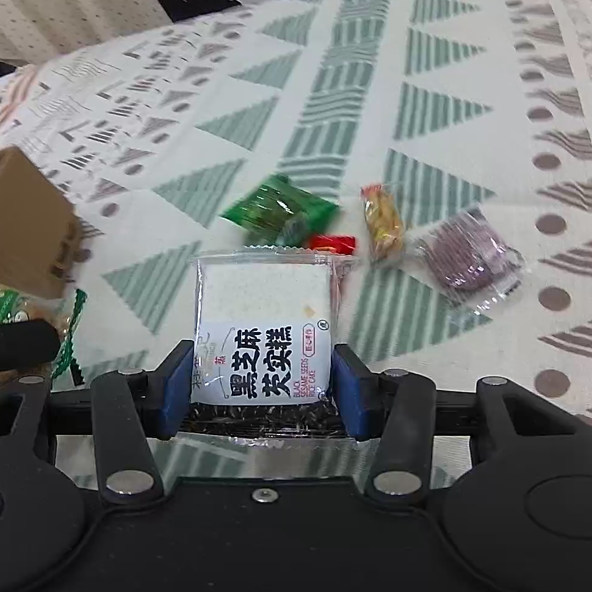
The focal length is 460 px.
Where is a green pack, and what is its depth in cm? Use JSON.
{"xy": [283, 209], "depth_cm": 26.2}
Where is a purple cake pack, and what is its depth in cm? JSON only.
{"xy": [465, 258], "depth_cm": 21.2}
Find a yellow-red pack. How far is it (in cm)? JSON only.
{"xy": [381, 220], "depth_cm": 24.5}
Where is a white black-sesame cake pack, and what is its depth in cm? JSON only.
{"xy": [265, 328], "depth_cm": 12.1}
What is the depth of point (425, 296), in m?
0.226
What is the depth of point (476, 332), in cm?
20.3
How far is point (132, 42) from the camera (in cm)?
61.5
